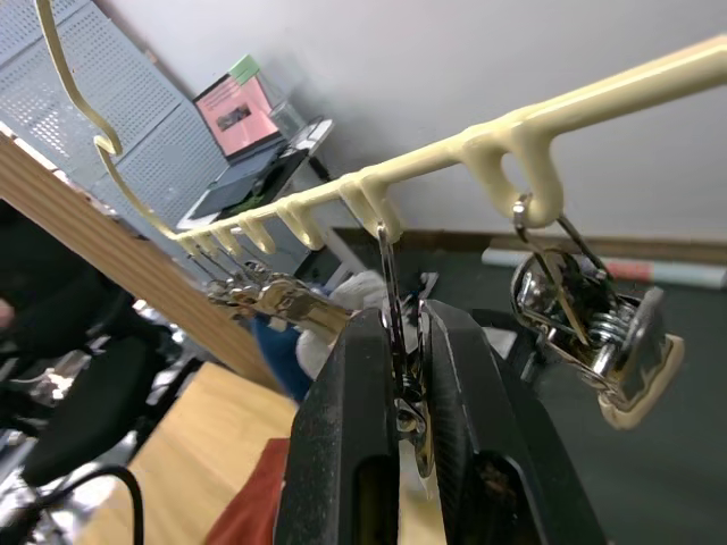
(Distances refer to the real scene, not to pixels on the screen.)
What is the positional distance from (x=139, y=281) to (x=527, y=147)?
1.518 ft

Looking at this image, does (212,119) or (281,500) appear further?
(212,119)

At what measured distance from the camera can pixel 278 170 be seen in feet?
3.770

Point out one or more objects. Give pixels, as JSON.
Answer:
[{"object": "metal clip", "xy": [400, 375]}]

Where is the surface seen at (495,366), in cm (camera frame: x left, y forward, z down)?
(-2.2, 7.3, 1.6)

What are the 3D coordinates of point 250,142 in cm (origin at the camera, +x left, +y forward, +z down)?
(35.2, 136.3, -39.9)

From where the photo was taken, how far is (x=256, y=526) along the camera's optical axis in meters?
0.391

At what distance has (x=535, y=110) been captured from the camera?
0.076 meters

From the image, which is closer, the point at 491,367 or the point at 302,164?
the point at 491,367

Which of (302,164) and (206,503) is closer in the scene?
(206,503)

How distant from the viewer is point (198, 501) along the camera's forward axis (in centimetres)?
47.9

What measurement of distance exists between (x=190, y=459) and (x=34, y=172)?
357 millimetres

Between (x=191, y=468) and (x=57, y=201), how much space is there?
330 mm

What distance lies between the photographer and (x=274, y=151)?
4.145 feet

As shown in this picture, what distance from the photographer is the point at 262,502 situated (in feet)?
1.327

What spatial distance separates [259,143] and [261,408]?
1.012 metres

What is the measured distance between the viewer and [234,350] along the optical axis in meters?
0.537

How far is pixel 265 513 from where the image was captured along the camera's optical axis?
15.60 inches
